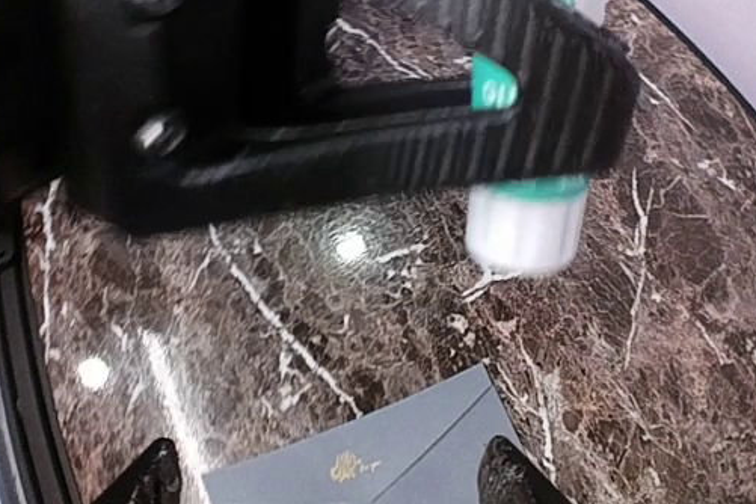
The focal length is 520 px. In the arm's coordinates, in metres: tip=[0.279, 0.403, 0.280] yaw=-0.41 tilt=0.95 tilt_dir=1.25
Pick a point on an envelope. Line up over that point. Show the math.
Envelope: pixel (378, 489)
Going straight down, the gripper lands at: (379, 462)
Gap right in the picture ≈ -0.001 m
Gap up in the picture ≈ -0.019 m
Picture right, in the arm's axes = (cos(yaw), sin(yaw)) = (cos(-0.41), sin(-0.41)) = (0.917, -0.399)
Picture up, in the arm's axes = (-sin(yaw), cos(yaw)) = (0.399, 0.917)
Move = gap right × picture right + gap up × picture up = -0.001 × (0.917, -0.399) + (-0.019) × (0.399, 0.917) = (-0.008, -0.017) m
Target = tip + move = (0.279, 0.403) + (-0.008, -0.017) = (0.271, 0.386) m
Length of the move = √((-0.008)² + (-0.017)²) = 0.019 m
Lined up to begin with (within 0.02 m)? 0.019 < 0.02, so yes
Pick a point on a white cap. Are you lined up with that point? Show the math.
White cap: pixel (518, 236)
Going straight down, the gripper lands at: (379, 462)
Gap right in the picture ≈ 0.033 m
Gap up in the picture ≈ 0.033 m
Picture right, in the arm's axes = (cos(yaw), sin(yaw)) = (cos(-0.41), sin(-0.41)) = (0.917, -0.399)
Picture up, in the arm's axes = (-sin(yaw), cos(yaw)) = (0.399, 0.917)
Move = gap right × picture right + gap up × picture up = 0.033 × (0.917, -0.399) + 0.033 × (0.399, 0.917) = (0.043, 0.017) m
Target = tip + move = (0.279, 0.403) + (0.043, 0.017) = (0.322, 0.420) m
Length of the move = √(0.043² + 0.017²) = 0.046 m
Lined up (within 0.02 m)? 0.046 ≥ 0.02, so no
